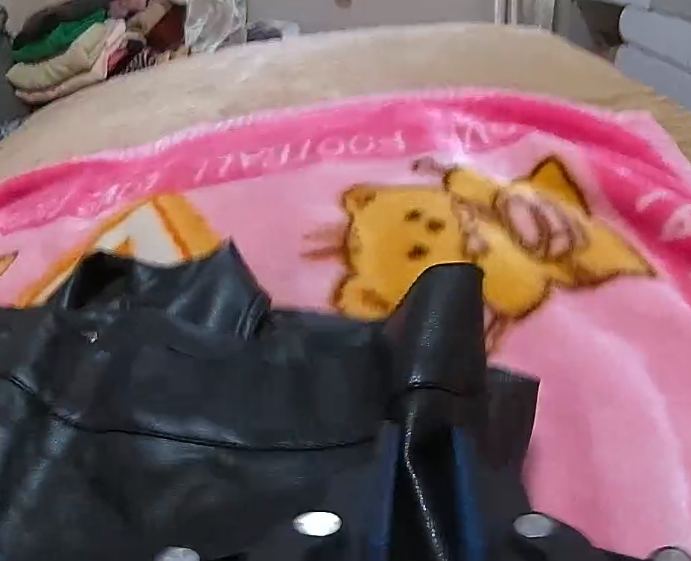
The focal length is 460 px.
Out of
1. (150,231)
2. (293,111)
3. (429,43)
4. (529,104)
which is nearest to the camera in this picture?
(150,231)

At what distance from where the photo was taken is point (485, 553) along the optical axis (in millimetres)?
65

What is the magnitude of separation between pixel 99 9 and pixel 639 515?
7.724 feet

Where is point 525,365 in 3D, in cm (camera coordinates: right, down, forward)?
(8.6, 4.1, 20.6)

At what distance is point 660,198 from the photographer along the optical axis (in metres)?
0.263

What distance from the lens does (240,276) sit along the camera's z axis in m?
0.266

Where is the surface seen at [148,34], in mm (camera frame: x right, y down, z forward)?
(-986, -1175, 1813)

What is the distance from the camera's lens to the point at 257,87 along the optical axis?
2.703ft

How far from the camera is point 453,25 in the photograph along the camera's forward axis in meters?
1.252

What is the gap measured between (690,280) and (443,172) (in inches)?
8.79

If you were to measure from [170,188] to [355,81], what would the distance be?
0.414 meters

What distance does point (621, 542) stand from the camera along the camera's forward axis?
12.5cm

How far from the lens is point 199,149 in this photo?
53.4 centimetres

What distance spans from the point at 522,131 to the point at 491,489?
40.7cm

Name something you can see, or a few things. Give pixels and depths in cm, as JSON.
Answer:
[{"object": "blanket", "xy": [690, 430], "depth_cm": 15.1}]

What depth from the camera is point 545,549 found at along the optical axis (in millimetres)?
62

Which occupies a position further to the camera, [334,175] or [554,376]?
[334,175]

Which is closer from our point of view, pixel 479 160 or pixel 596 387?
pixel 596 387
